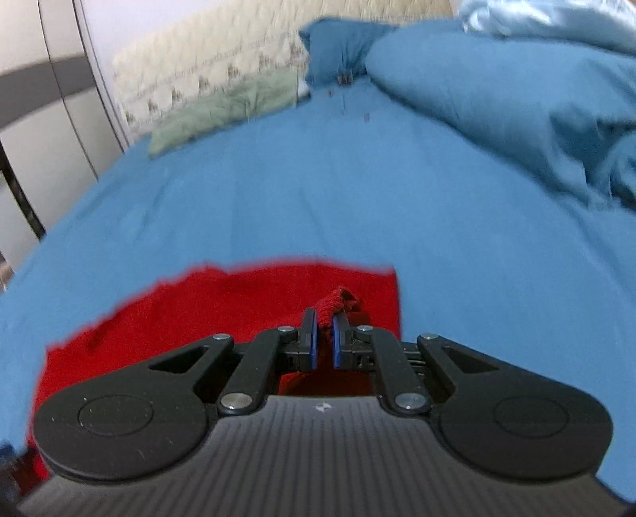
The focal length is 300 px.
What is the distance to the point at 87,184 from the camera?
1167mm

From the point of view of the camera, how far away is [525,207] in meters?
0.292

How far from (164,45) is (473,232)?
1.418 meters

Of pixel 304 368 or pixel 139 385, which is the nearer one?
pixel 139 385

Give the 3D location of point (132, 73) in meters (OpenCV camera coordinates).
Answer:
(-0.871, -0.862, 0.937)

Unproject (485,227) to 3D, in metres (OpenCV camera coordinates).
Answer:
(0.179, -0.039, 0.292)

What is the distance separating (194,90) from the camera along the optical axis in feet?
3.456

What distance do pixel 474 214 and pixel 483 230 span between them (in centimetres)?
2.9

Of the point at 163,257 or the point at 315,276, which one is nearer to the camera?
the point at 315,276

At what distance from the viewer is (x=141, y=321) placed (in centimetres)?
27.7

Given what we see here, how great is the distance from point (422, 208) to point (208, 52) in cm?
122.4

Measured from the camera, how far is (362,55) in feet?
3.196

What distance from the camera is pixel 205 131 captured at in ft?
3.001

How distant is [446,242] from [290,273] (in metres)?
0.164

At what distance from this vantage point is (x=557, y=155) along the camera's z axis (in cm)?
24.0

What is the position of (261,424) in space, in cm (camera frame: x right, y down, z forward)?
(-1.3, 3.4, 5.5)

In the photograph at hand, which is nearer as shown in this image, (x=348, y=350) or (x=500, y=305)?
(x=348, y=350)

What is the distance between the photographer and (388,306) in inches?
9.67

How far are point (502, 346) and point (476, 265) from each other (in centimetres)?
9.2

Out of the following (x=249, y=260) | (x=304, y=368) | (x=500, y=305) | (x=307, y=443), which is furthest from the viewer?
(x=249, y=260)

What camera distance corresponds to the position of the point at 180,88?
40.68 inches

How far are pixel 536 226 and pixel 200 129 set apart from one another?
40.29 inches

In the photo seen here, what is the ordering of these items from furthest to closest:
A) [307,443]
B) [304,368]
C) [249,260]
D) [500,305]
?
[249,260] → [500,305] → [304,368] → [307,443]
